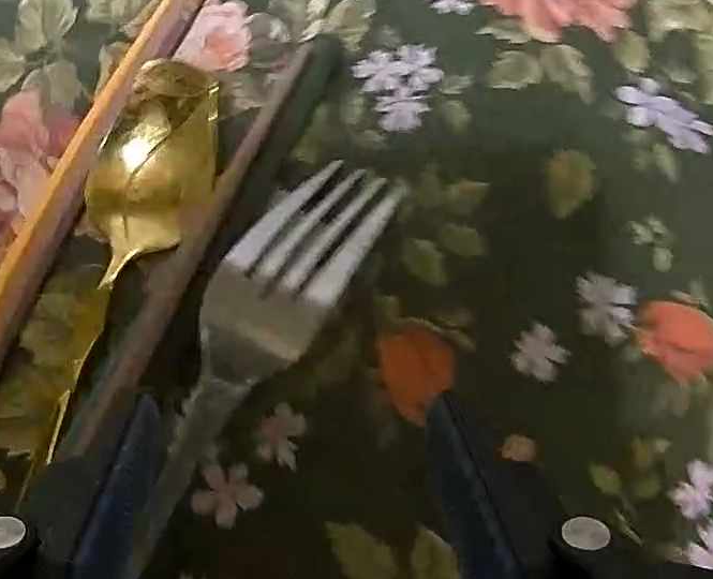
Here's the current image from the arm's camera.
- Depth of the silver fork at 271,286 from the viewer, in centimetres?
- Depth: 13.2 centimetres.
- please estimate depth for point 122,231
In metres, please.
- Roughly 0.154 metres.
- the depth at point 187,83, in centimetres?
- 15.2 centimetres.
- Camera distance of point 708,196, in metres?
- Maybe 0.155 metres.
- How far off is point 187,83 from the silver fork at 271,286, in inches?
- It comes to 2.3 inches.
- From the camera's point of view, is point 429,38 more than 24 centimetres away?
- no
